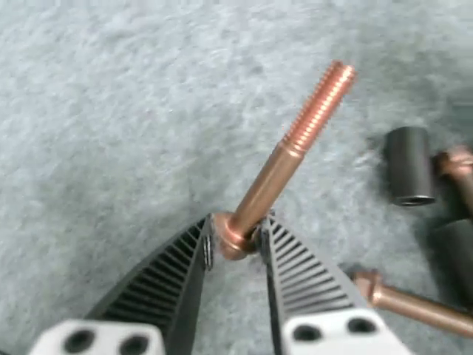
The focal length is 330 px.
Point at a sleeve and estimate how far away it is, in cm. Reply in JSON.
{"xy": [409, 167], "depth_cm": 14.6}
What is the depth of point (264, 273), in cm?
15.8
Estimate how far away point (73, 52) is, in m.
0.241
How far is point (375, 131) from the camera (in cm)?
16.8
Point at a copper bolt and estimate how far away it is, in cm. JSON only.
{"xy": [296, 140], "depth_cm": 11.4}
